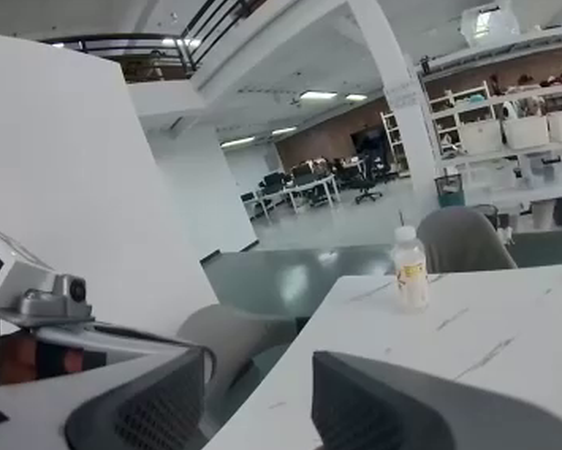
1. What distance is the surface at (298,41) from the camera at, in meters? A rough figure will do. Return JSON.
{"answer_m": 2.3}
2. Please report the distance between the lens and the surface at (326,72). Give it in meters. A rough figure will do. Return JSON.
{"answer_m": 3.8}
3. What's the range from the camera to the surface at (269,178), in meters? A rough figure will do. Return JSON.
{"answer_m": 5.8}
